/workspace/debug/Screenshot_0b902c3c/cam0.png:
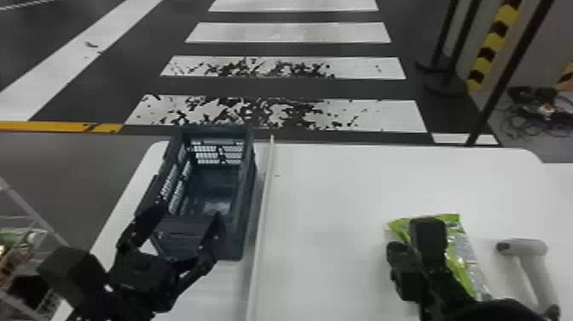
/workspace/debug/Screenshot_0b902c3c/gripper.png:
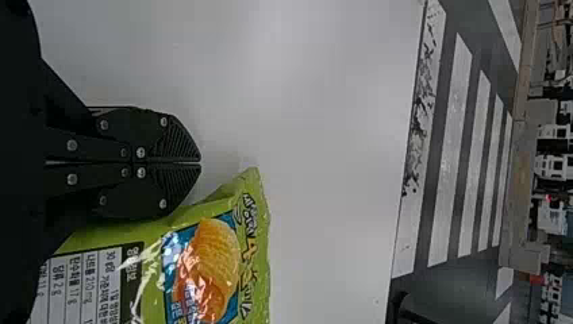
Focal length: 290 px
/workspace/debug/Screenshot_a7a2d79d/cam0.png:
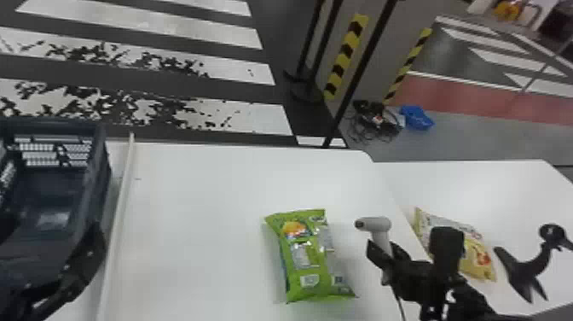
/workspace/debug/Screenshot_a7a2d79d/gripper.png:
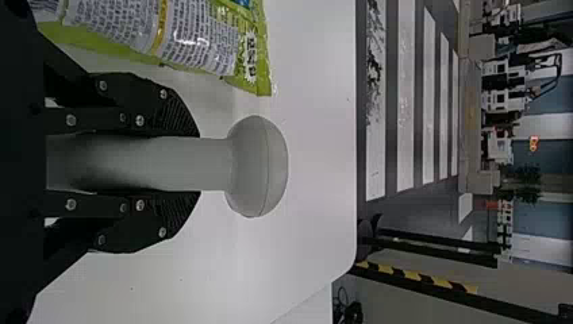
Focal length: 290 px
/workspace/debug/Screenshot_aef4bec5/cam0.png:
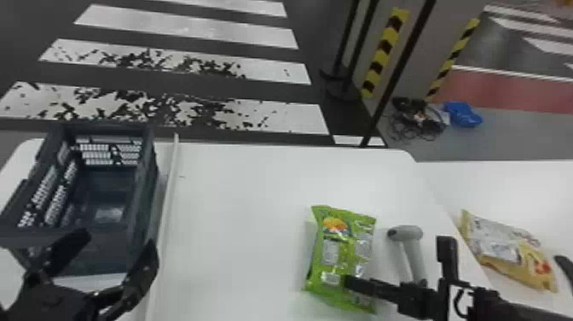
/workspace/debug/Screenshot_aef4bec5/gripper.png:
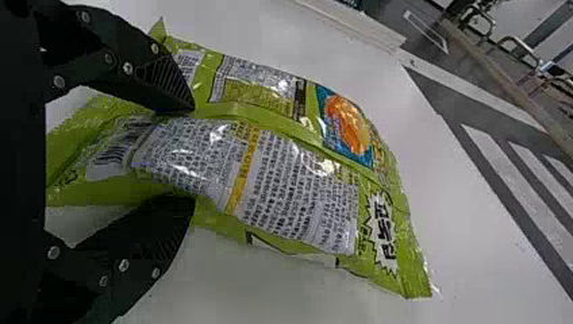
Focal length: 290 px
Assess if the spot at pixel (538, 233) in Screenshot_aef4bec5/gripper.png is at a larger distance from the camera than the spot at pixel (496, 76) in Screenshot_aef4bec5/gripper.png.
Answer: no
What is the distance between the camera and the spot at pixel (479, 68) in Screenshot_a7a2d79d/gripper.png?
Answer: 6.69 m
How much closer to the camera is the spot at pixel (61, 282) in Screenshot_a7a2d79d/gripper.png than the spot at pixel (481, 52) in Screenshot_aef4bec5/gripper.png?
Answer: 6.39 m
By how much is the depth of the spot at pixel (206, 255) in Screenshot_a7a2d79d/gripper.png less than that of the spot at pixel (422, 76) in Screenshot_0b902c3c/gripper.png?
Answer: 2.00 m
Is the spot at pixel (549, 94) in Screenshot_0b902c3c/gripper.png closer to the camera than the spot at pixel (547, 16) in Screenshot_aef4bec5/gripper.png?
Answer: yes
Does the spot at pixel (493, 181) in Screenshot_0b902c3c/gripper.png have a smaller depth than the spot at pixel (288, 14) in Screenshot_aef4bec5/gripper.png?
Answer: no
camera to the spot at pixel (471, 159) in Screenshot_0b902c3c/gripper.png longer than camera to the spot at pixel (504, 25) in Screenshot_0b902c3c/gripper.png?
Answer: no
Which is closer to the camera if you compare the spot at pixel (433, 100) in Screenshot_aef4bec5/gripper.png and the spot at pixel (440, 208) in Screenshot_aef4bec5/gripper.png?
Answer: the spot at pixel (440, 208) in Screenshot_aef4bec5/gripper.png
